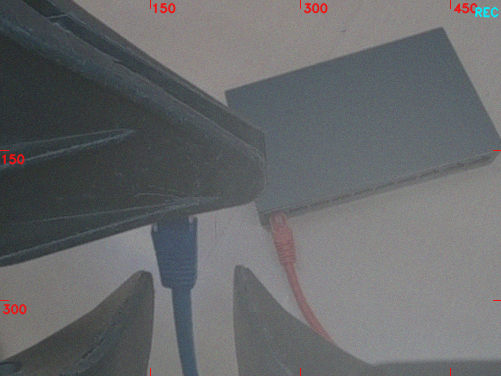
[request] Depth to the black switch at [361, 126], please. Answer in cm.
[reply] 32.4
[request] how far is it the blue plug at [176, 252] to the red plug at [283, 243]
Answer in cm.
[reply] 17.7
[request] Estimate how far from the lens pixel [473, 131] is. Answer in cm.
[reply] 31.4
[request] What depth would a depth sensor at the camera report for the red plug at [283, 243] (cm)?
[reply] 30.6
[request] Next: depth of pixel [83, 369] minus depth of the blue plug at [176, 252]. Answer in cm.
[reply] -6.5
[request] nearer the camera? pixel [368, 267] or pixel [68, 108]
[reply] pixel [68, 108]
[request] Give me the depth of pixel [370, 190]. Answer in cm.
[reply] 31.9
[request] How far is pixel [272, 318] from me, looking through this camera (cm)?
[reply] 10.1
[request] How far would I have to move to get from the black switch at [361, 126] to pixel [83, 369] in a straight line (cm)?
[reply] 28.1
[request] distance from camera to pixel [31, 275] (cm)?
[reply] 33.2
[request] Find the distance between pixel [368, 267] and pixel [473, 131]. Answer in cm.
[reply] 10.8
